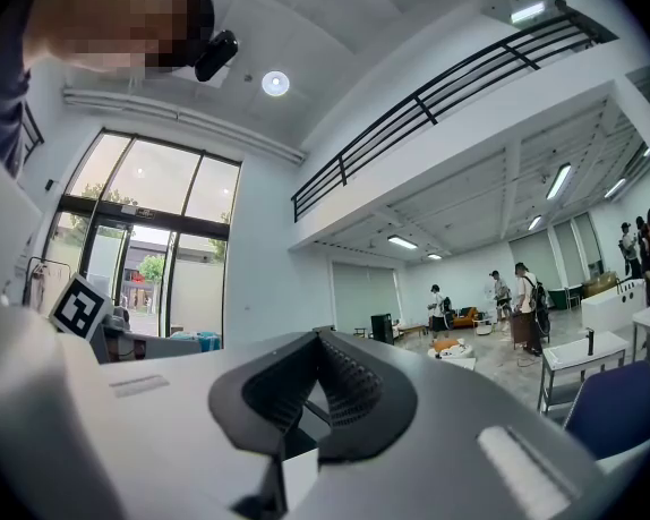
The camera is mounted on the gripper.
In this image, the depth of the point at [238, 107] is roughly 290 centimeters.
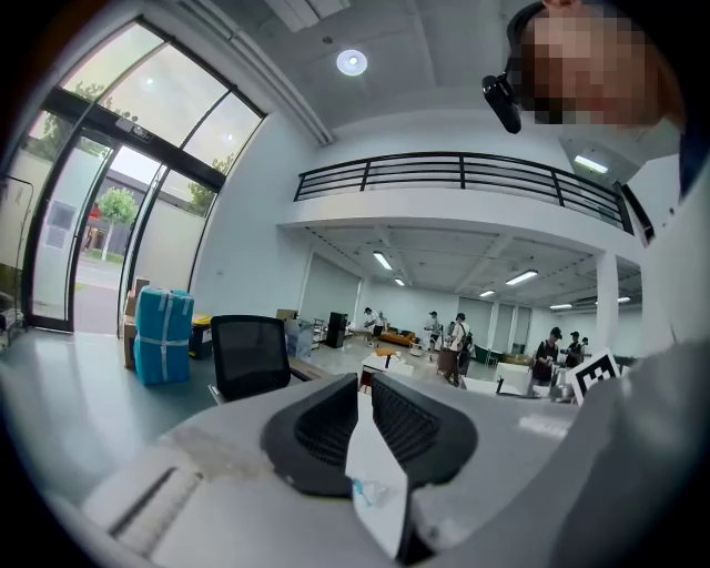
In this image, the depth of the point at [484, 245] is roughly 240 centimeters.
